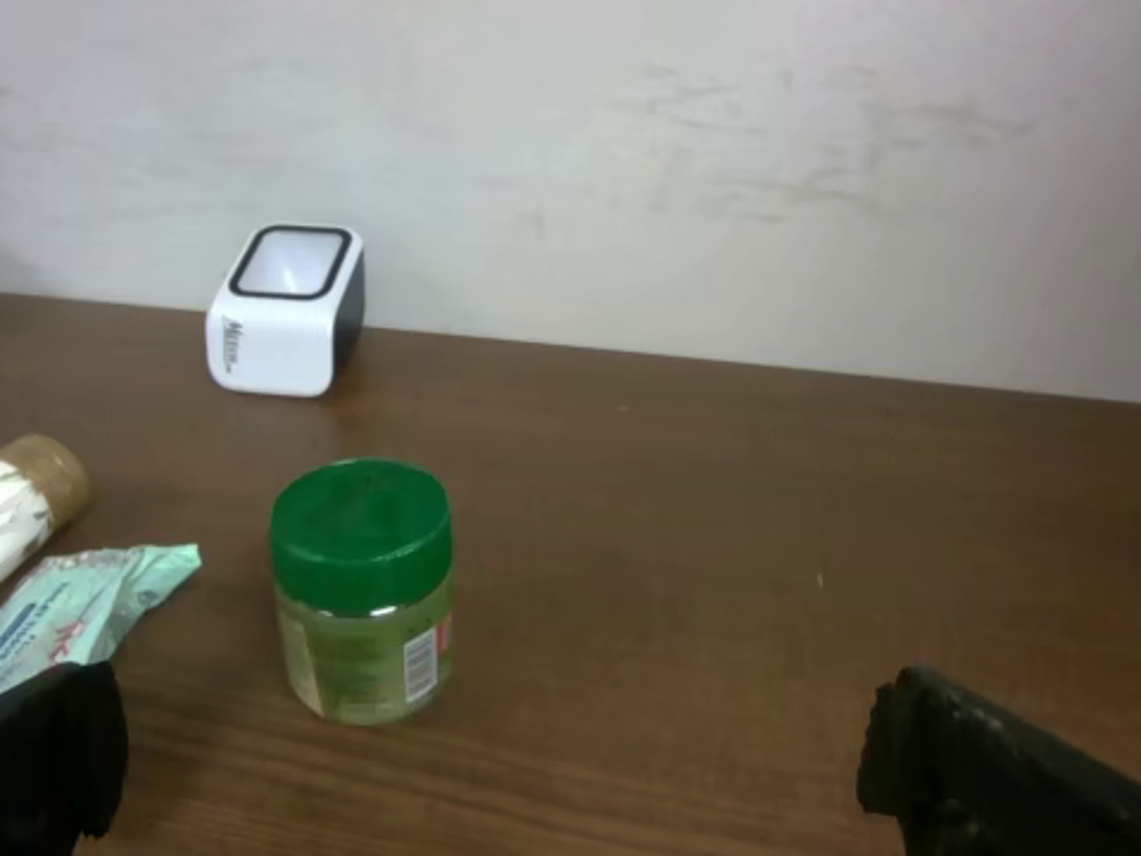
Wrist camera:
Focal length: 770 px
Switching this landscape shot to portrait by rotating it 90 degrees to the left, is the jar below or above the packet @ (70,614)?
Above
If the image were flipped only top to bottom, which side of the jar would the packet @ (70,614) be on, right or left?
Left
